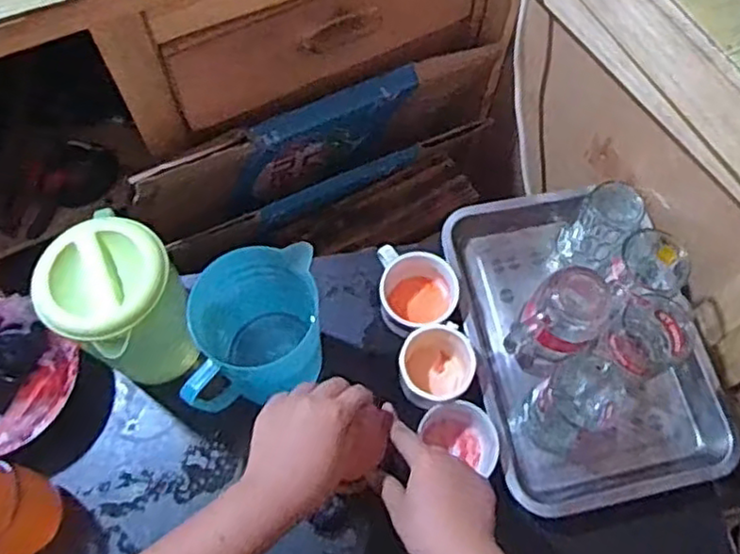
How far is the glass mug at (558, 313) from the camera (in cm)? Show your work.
Endpoints: (597, 273), (526, 370)
True size ~ 13.1 cm
Size in pixels = sqrt((597 - 526)**2 + (370 - 273)**2) = 120 px
Focal length ~ 670 px
Depth = focal length * true size / size in pixels = 670 * 13.1 / 120 = 73.1 cm
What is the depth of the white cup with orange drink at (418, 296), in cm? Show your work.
Endpoints: (405, 252), (405, 335)
True size ~ 9.4 cm
Size in pixels = 335 - 252 = 83 px
Depth = focal length * true size / size in pixels = 670 * 9.4 / 83 = 75.9 cm
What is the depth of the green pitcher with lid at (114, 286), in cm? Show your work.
Endpoints: (37, 260), (198, 361)
True size ~ 18.6 cm
Size in pixels = sqrt((198 - 37)**2 + (361 - 260)**2) = 190 px
Depth = focal length * true size / size in pixels = 670 * 18.6 / 190 = 65.6 cm
